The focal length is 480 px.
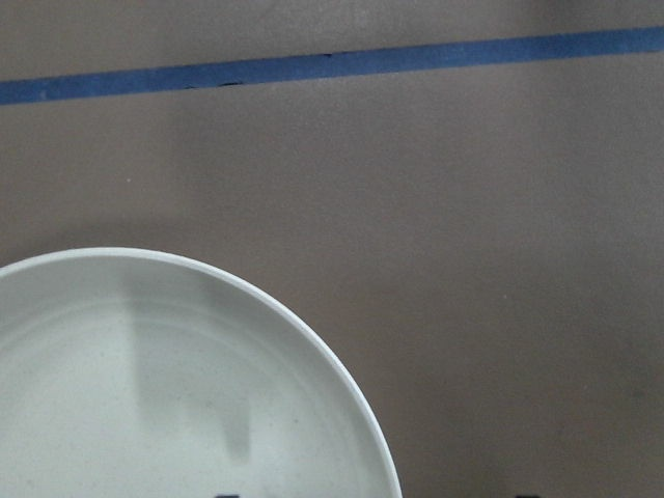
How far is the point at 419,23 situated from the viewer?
193 mm

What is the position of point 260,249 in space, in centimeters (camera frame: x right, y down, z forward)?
(-2.9, 0.1, 19.0)

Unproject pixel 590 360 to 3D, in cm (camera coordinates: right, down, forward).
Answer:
(9.9, 4.4, 18.5)

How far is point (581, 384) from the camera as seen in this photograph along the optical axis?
7.27 inches

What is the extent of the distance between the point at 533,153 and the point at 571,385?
9.2 centimetres

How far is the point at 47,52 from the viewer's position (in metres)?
0.195

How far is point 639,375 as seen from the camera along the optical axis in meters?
0.185

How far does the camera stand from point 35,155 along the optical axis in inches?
7.58

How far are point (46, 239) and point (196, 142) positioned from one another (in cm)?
7.1

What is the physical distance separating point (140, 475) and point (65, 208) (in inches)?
4.24

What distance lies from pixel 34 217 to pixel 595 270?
0.222 m

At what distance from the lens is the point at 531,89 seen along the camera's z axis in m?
0.190

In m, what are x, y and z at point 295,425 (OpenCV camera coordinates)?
(-0.014, 0.065, 0.174)

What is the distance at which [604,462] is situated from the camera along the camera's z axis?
18.3cm

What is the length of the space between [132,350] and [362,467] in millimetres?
95

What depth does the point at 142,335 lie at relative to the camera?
0.593 ft

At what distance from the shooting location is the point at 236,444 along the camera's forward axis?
0.586ft

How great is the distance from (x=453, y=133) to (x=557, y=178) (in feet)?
0.146
